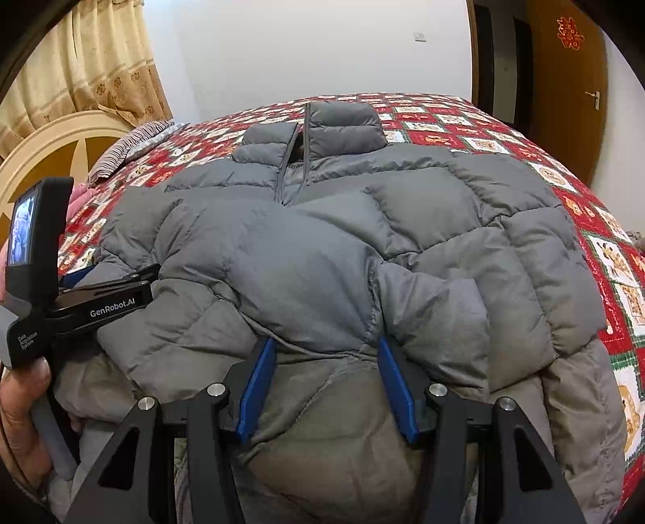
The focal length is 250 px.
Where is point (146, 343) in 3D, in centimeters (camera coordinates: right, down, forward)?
(-9.4, 3.5, 10.3)

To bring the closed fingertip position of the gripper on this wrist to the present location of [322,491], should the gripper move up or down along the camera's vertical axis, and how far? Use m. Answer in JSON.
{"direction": "down", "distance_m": 0.040}

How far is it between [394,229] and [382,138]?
0.615ft

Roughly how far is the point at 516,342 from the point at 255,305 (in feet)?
0.414

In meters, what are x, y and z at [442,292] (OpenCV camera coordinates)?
(0.055, 0.007, 0.108)

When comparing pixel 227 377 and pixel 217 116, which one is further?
pixel 217 116

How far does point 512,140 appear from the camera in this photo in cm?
35.2

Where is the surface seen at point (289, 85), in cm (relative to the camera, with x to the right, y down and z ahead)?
(-29.3, -160.5, 159.3)

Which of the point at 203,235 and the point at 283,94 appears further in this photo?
the point at 283,94

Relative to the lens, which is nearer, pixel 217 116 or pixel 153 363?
pixel 153 363

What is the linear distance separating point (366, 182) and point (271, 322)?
0.484ft

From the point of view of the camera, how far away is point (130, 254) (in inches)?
7.38

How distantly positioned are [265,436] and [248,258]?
3.55 inches

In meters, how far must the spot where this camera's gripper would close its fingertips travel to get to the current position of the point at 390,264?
0.056

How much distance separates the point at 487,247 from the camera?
120 millimetres

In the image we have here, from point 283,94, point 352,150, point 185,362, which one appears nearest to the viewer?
point 185,362

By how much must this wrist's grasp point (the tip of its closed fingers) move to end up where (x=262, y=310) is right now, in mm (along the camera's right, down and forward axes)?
(-32, -20, -10)

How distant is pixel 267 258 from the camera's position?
0.428 feet

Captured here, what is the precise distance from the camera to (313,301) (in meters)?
0.120

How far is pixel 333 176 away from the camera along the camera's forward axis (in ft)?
0.755

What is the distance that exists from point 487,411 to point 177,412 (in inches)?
4.09

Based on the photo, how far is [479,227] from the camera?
13.0 cm

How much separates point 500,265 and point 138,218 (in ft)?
1.074

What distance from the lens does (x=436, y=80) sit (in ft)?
4.473

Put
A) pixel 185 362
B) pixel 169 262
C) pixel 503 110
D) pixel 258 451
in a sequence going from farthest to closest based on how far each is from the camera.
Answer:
pixel 503 110 > pixel 169 262 > pixel 185 362 > pixel 258 451

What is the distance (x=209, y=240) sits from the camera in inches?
5.70

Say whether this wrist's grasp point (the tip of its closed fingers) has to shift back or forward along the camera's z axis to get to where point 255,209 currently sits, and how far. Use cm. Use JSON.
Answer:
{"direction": "forward", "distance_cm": 2.8}
